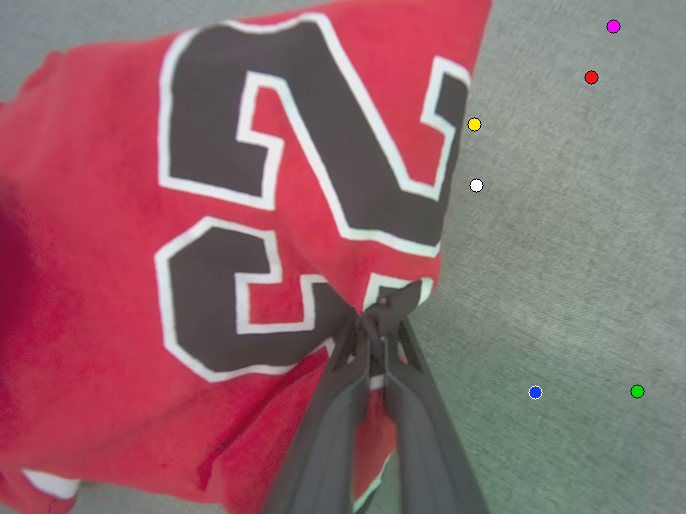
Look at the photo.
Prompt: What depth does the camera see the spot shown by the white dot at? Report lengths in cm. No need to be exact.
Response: approx. 14 cm

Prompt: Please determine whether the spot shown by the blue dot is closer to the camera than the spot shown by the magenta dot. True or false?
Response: true

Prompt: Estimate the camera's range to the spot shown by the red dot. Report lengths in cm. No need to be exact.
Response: approx. 14 cm

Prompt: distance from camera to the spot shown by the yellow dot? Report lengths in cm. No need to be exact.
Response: approx. 15 cm

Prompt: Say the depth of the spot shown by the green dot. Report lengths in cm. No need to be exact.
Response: approx. 11 cm

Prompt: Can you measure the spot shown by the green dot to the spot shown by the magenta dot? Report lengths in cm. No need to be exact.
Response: approx. 16 cm

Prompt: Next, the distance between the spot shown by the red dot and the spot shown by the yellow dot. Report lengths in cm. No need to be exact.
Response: approx. 6 cm

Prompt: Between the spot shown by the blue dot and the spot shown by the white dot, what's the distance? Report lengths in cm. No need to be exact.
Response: approx. 8 cm

